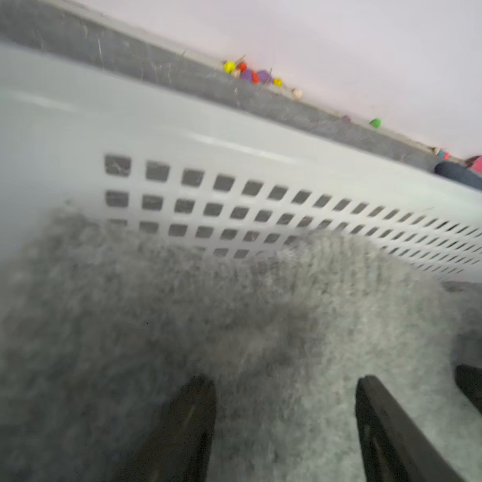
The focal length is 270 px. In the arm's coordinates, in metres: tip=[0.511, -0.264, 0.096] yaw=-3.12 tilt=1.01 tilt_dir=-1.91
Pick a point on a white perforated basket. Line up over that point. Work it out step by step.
White perforated basket: pixel (22, 133)
Spot straight below the gripper: (260, 388)
Error right in the picture ≈ -0.084 m
Error up in the picture ≈ 0.055 m
Picture right, in the arm's axes = (cos(yaw), sin(yaw)) = (cos(-3.12), sin(-3.12)) = (-1.000, -0.022)
Picture up, in the arm's axes = (-sin(yaw), cos(yaw)) = (0.022, -1.000)
Move = error right × picture right + error up × picture up = -0.084 × (-1.000, -0.022) + 0.055 × (0.022, -1.000) = (0.085, -0.053) m
Goal = tip + move = (0.511, -0.264) + (0.085, -0.053) = (0.596, -0.317) m
Length of the move = √(0.085² + (-0.053)²) = 0.100 m
Already lined up (within 0.02 m)? 0.100 ≥ 0.02, so no
